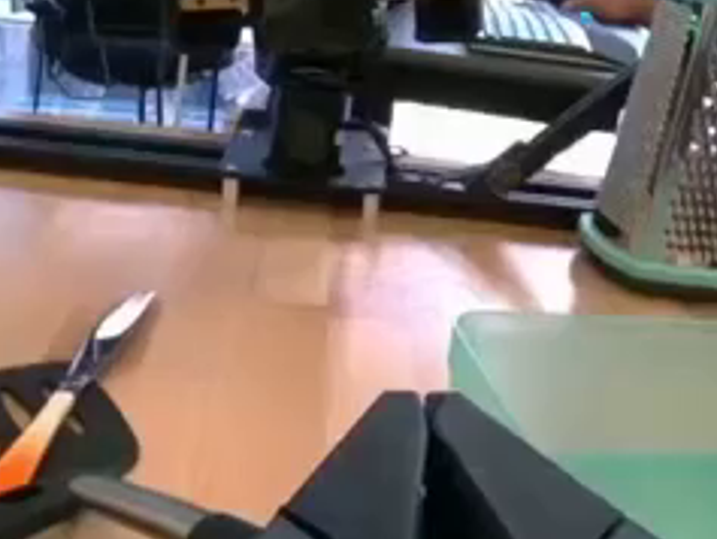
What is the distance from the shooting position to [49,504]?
0.349 m

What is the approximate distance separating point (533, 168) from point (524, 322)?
13.93 inches

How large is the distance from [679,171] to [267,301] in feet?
0.935

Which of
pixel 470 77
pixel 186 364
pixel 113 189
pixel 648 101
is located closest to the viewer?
pixel 186 364

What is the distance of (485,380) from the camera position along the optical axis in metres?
0.397

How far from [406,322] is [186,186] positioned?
0.263 metres

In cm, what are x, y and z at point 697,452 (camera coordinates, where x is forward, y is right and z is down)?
(47.1, 16.0, 8.7)

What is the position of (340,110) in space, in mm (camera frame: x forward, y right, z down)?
(741, -14, -120)

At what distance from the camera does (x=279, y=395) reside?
0.482 metres

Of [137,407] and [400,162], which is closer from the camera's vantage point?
[137,407]

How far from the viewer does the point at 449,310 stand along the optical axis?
1.978 feet

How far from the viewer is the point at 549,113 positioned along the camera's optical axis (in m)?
1.064

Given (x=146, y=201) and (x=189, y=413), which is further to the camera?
(x=146, y=201)

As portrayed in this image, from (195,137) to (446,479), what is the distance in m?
0.764

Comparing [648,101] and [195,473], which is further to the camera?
[648,101]

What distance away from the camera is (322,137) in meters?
0.744

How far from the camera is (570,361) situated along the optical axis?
0.440 meters

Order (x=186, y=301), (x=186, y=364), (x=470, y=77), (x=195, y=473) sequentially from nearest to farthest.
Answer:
(x=195, y=473) < (x=186, y=364) < (x=186, y=301) < (x=470, y=77)

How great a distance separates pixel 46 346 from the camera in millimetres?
497

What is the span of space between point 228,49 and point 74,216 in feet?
0.535

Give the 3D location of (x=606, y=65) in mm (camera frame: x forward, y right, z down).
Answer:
(1075, 269, -222)

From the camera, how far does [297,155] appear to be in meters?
0.750

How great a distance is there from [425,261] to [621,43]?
63.0 cm
